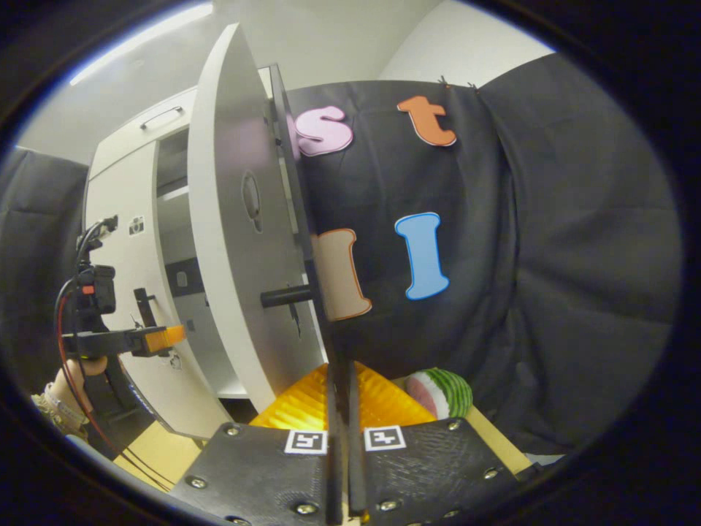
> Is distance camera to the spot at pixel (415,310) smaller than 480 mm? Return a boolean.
False
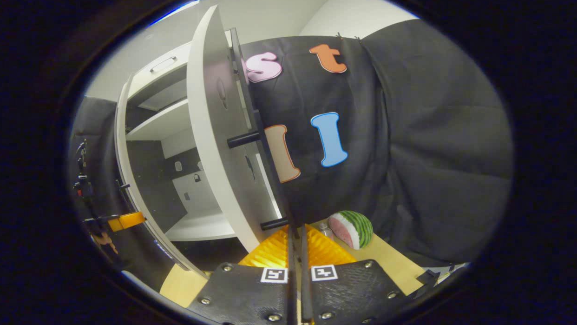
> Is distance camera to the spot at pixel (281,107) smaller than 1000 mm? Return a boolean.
True
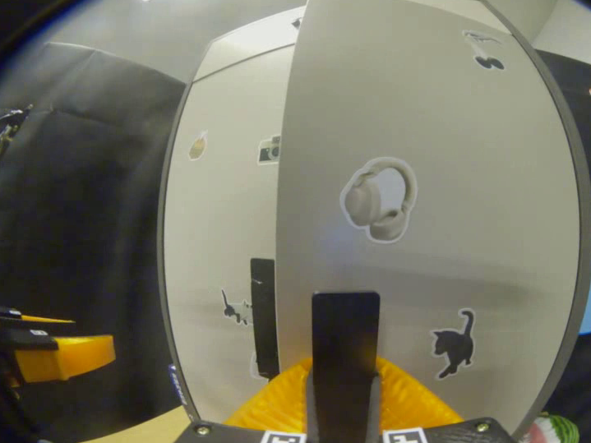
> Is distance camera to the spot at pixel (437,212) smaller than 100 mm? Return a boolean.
False
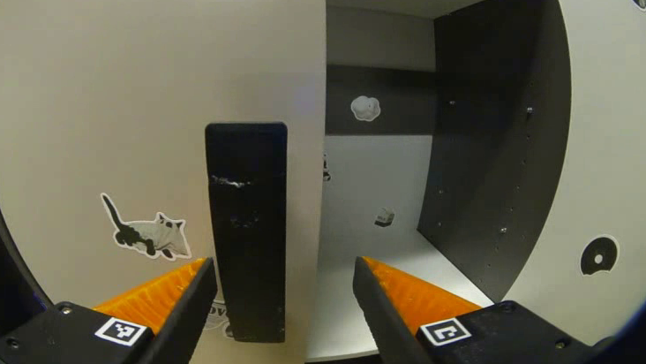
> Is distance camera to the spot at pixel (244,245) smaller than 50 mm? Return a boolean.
False
